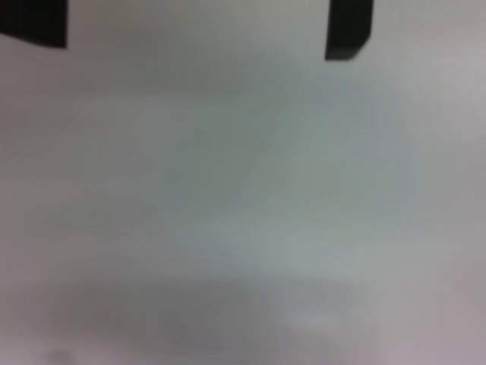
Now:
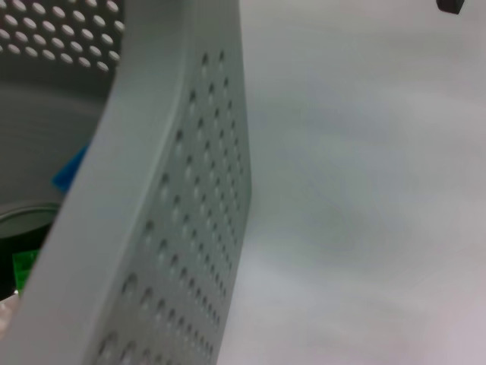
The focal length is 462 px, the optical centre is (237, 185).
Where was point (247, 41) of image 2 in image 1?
out of view
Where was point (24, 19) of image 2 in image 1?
out of view
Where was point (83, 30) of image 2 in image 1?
out of view
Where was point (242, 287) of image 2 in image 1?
out of view
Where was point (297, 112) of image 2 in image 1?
out of view
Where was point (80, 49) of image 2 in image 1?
out of view
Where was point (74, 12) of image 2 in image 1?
out of view
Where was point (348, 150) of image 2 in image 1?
[43, 137]
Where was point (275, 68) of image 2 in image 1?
out of view
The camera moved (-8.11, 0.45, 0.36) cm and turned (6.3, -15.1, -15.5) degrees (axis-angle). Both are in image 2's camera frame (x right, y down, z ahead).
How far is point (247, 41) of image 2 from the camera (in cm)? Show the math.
Match in image 1: out of view, so can't triangulate
Depth ≈ 27.1 cm
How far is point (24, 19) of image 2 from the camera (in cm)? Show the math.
Match in image 1: out of view, so can't triangulate
Depth ≈ 21.1 cm
